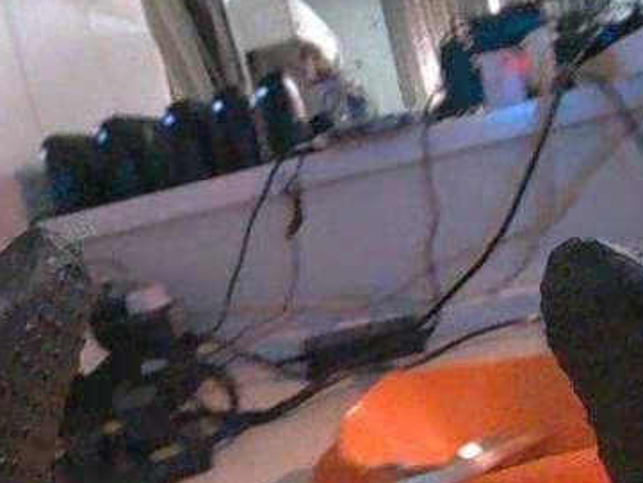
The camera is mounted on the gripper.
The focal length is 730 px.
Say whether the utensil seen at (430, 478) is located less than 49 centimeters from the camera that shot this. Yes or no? yes
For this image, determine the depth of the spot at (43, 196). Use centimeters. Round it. around 100 centimeters
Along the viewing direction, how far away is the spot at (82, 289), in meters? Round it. around 0.10 meters
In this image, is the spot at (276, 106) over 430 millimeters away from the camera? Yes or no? yes
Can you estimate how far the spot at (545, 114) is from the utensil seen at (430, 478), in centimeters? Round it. around 50 centimeters
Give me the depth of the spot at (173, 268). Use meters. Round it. around 0.88 meters
